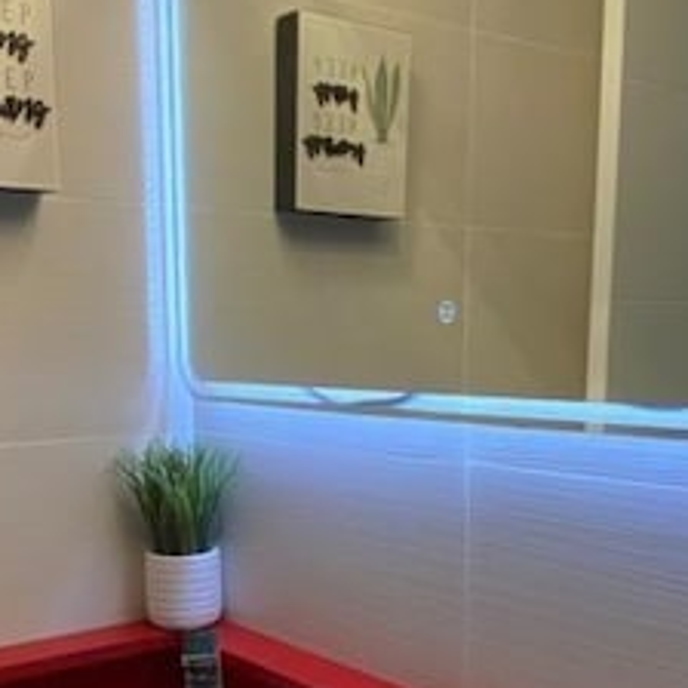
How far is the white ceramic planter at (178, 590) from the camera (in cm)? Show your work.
Edges: (183, 554), (183, 634)
Real span: about 10.6 cm
Span in pixels = 634 - 554 = 80 px
Focal length: about 1090 px
Depth = focal length * real span / span in pixels = 1090 * 10.6 / 80 = 144.4 cm
